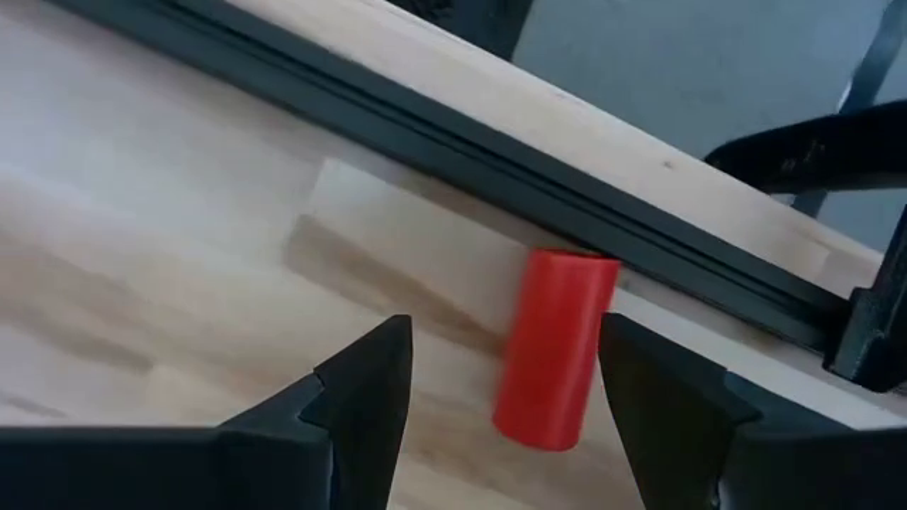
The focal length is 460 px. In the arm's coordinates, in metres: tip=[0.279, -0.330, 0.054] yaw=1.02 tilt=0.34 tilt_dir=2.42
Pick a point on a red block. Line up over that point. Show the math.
Red block: pixel (554, 349)
Going straight down, the gripper lands at: (479, 306)
Gap right in the image ≈ 0.021 m
Gap up in the image ≈ -0.009 m
Image right, in the arm's axes = (cos(yaw), sin(yaw)) = (cos(1.02), sin(1.02)) = (0.523, 0.852)
Image up, in the arm's axes = (-sin(yaw), cos(yaw)) = (-0.852, 0.523)
Move = gap right × image right + gap up × image up = 0.021 × (0.523, 0.852) + (-0.009) × (-0.852, 0.523) = (0.019, 0.013) m
Target = tip + move = (0.279, -0.330) + (0.019, 0.013) = (0.298, -0.317) m
Distance to move = √(0.019² + 0.013²) = 0.023 m
Already lined up (within 0.02 m)? 0.023 ≥ 0.02, so no
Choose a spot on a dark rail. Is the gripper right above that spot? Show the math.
Dark rail: pixel (468, 149)
Going straight down, the gripper lands at: (479, 306)
Gap right in the image ≈ -0.005 m
Gap up in the image ≈ 0.052 m
Image right, in the arm's axes = (cos(yaw), sin(yaw)) = (cos(1.02), sin(1.02)) = (0.523, 0.852)
Image up, in the arm's axes = (-sin(yaw), cos(yaw)) = (-0.852, 0.523)
Move = gap right × image right + gap up × image up = -0.005 × (0.523, 0.852) + 0.052 × (-0.852, 0.523) = (-0.047, 0.023) m
Target = tip + move = (0.279, -0.330) + (-0.047, 0.023) = (0.232, -0.307) m
Distance to move = √((-0.047)² + 0.023²) = 0.052 m
Lined up (within 0.02 m)? 0.052 ≥ 0.02, so no
